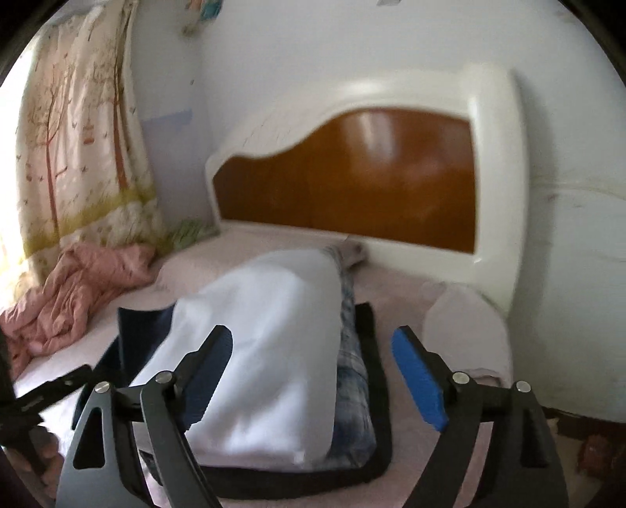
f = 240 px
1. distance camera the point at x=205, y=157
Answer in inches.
48.3 in
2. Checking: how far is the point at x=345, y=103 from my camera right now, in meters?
0.489 m
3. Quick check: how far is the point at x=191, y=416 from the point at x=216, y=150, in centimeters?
137.6 cm
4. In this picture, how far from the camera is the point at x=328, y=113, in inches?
21.1 in
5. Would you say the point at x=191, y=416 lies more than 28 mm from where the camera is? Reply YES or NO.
YES
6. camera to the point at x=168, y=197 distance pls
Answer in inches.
44.5 in
